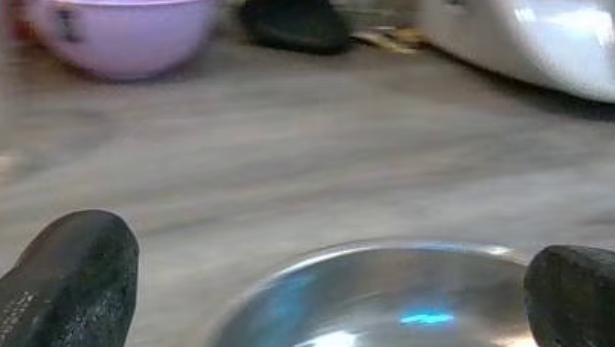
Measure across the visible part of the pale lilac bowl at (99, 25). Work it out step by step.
True span: about 13.2 cm
Edges: (32, 25), (212, 25)
Apparent span = 212 - 32 = 180 px
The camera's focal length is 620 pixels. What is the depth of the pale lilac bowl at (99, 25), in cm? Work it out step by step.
Depth = focal length * true span / apparent span = 620 * 13.2 / 180 = 45.5 cm
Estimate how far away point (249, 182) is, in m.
0.33
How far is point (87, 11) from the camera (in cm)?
41.4
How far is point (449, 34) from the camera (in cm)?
55.8
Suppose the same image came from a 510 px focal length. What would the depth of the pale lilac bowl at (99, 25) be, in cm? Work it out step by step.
Depth = focal length * true span / apparent span = 510 * 13.2 / 180 = 37.4 cm
